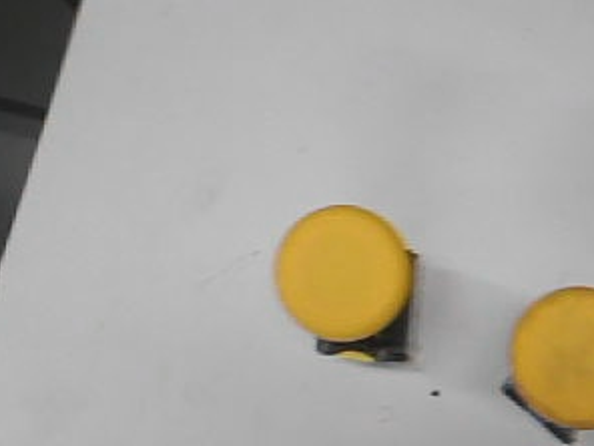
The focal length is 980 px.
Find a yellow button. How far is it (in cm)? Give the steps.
Position in the image: (582, 358)
Edges: (582, 288), (582, 428)
Apparent size = 428 - 288 = 140 px
True size ≈ 3.8 cm
Depth = focal length · true size / apparent size = 980 · 3.8 / 140 = 26.6 cm
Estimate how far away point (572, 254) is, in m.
0.340
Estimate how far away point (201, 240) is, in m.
0.354
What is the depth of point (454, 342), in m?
0.340
